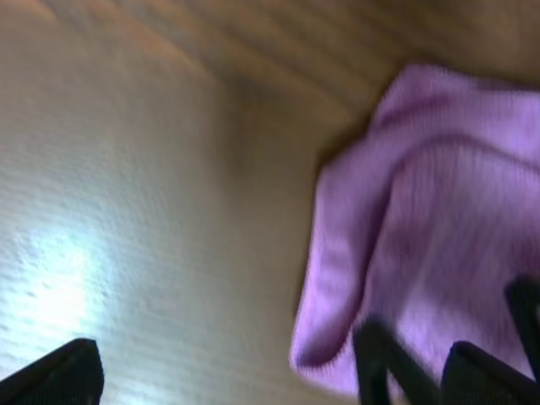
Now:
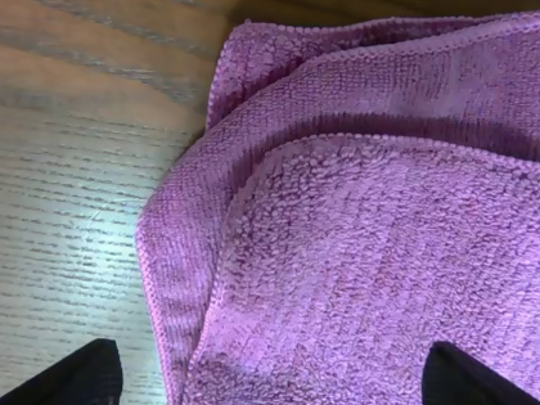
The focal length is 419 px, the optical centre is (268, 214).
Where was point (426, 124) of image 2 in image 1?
[515, 153]
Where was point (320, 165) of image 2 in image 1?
[459, 163]
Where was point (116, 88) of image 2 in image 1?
[312, 90]
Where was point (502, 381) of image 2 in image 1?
on the gripper
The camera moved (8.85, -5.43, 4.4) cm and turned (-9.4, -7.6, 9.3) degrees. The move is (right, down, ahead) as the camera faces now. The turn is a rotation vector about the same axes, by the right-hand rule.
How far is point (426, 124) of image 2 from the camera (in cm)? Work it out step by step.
Match in image 1: (515, 153)
Lens distortion: small
Without the rotation = (515, 153) rotated by (9.4, 7.6, -9.3) degrees = (590, 20)
Parallax in x = 590 - 426 = 164 px
Pixels from centre = 590 - 268 = 322 px
Depth = (focal length * move right - pixels from centre * move ahead) / parallax = (419 * 8.85 - 322 * 4.4) / 164 = (3708.15 - 1416.8) / 164 = 2291.35 / 164 = 14.0 cm
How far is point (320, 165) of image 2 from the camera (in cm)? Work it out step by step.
Match in image 1: (459, 163)
Lens distortion: small
Without the rotation = (459, 163) rotated by (9.4, 7.6, -9.3) degrees = (523, 45)
Parallax in x = 523 - 320 = 203 px
Pixels from centre = 523 - 268 = 255 px
Depth = (focal length * move right - pixels from centre * move ahead) / parallax = (419 * 8.85 - 255 * 4.4) / 203 = (3708.15 - 1122) / 203 = 2586.15 / 203 = 12.7 cm
